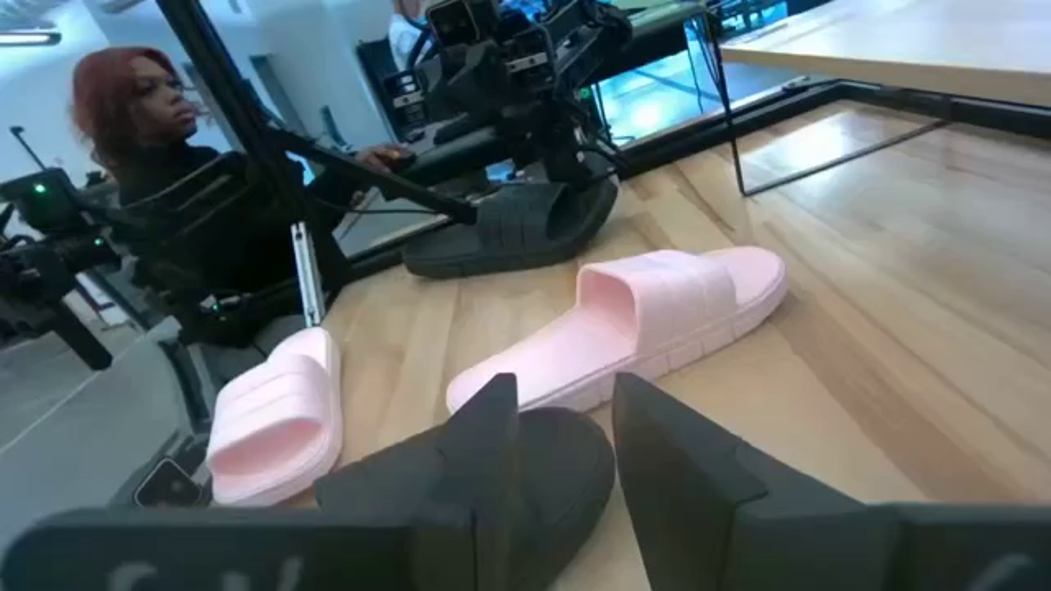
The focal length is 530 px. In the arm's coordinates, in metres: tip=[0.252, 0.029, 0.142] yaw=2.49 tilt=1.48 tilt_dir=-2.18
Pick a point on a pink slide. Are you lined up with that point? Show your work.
Pink slide: pixel (275, 444)
Spot straight below the gripper: below the image
Error right in the image ~ -0.259 m
Error up in the image ~ 0.215 m
Image right, in the arm's axes = (cos(yaw), sin(yaw)) = (cos(2.49), sin(2.49)) = (-0.795, 0.606)
Image up, in the arm's axes = (-sin(yaw), cos(yaw)) = (-0.606, -0.795)
Move = error right * image right + error up * image up = -0.259 * (-0.795, 0.606) + 0.215 * (-0.606, -0.795) = (0.076, -0.328) m
Goal = tip + move = (0.252, 0.029) + (0.076, -0.328) = (0.328, -0.299) m
Distance to move = sqrt(0.076**2 + (-0.328)**2) = 0.337 m
Lined up (within 0.02 m)? 0.337 >= 0.02, so no
